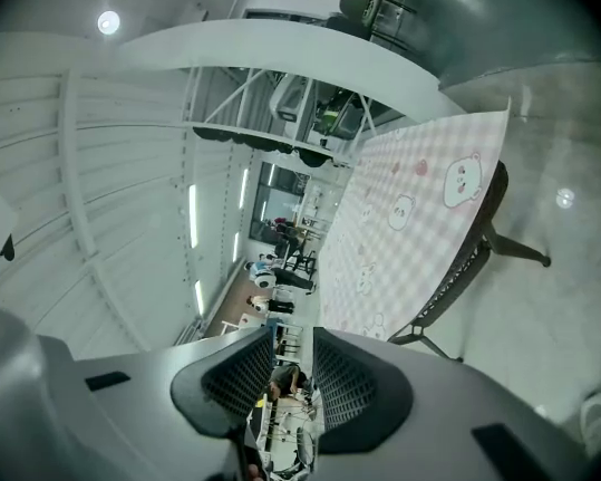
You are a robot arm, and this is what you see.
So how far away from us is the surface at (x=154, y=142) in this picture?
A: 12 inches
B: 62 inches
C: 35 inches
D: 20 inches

B

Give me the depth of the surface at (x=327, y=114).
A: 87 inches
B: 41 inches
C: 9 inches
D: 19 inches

B

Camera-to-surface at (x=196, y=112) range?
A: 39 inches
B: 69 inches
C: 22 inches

A

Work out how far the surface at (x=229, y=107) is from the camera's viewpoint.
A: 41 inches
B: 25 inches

A

